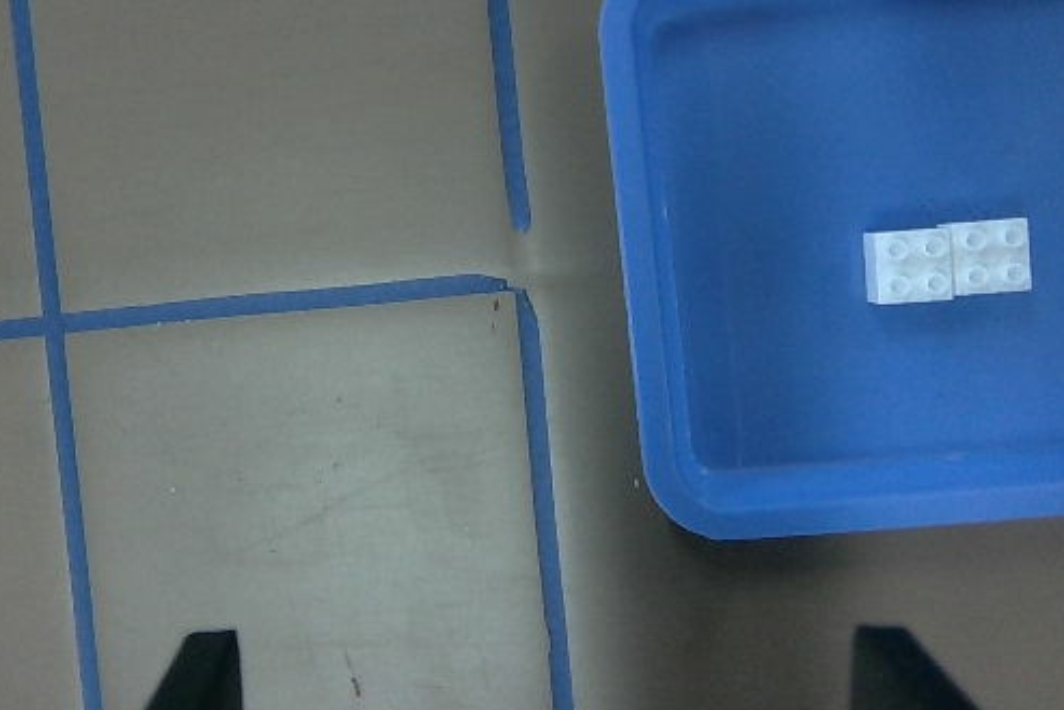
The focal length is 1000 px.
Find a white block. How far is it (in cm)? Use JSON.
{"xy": [907, 260], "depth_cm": 43.9}
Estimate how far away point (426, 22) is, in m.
0.478
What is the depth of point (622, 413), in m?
0.474
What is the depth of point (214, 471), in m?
0.498
